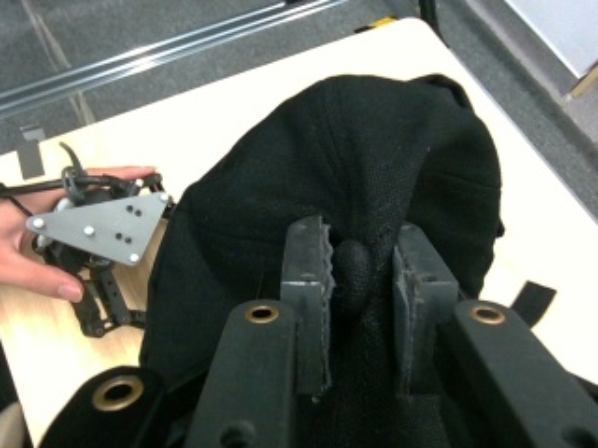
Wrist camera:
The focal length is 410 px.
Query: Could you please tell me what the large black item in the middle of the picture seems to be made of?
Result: Black fabric
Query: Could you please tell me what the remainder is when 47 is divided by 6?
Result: The remainder is five
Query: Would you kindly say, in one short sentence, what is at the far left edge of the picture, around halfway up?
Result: It is a person's hand holding a mechanical device.
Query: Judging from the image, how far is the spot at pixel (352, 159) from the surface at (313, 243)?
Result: 3.1 centimeters
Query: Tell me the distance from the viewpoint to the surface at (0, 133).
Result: 114.3 centimeters
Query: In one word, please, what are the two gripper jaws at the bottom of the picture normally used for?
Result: Grasping
